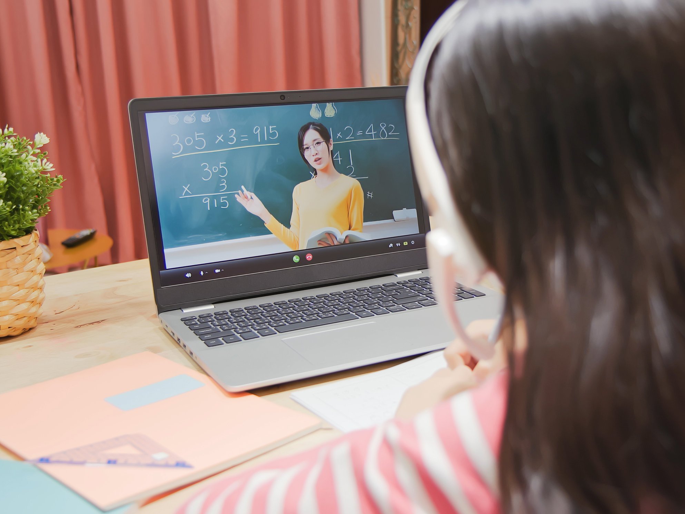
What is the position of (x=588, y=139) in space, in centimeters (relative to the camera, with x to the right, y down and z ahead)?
(12, -6, 31)

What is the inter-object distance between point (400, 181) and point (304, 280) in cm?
24

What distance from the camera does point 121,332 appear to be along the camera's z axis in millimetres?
930

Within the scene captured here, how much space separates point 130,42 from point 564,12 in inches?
89.9

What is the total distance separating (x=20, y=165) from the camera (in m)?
0.88

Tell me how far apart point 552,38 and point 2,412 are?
25.9 inches

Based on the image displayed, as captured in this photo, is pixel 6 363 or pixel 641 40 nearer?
pixel 641 40

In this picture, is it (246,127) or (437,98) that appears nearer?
(437,98)

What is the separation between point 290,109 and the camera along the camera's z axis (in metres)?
1.04

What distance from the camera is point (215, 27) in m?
2.46

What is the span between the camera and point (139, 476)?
22.1 inches

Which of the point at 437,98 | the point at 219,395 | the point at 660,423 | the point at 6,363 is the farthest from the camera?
the point at 6,363

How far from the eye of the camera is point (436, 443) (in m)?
0.32

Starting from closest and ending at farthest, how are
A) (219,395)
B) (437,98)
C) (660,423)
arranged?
(660,423), (437,98), (219,395)

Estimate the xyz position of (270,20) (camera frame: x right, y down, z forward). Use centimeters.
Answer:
(-28, -92, 255)

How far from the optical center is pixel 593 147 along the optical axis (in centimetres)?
30

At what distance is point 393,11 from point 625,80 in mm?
2567

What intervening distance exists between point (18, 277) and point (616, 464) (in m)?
0.83

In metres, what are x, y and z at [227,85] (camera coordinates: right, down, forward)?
(-0.44, -0.66, 2.53)

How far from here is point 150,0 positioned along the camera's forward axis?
7.69 feet

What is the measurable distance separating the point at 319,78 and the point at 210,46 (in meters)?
0.47

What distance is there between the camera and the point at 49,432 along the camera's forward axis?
0.65 m

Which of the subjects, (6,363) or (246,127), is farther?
(246,127)
